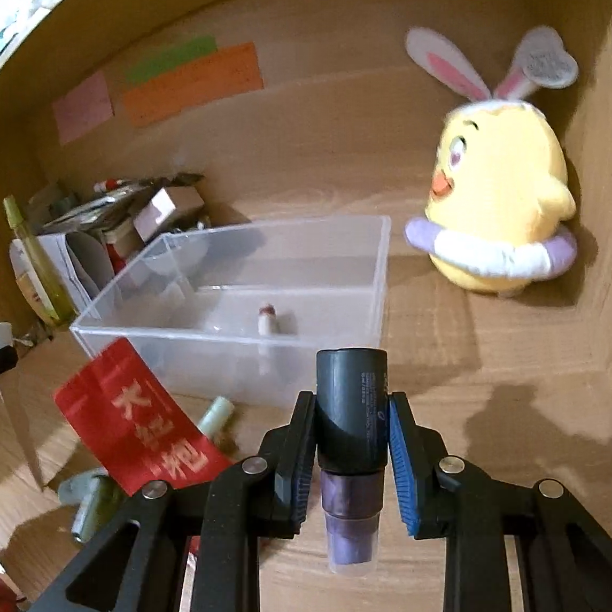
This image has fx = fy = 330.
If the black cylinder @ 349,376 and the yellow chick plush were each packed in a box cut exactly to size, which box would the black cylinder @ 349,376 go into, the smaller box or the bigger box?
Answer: the smaller box
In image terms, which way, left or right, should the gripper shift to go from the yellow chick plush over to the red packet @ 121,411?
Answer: left
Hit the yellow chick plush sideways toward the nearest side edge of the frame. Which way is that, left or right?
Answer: right
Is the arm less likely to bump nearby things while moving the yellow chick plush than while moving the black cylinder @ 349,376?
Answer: no
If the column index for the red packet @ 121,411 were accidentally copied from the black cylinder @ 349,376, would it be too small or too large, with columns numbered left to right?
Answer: too large
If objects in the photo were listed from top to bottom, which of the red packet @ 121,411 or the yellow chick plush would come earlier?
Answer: the yellow chick plush
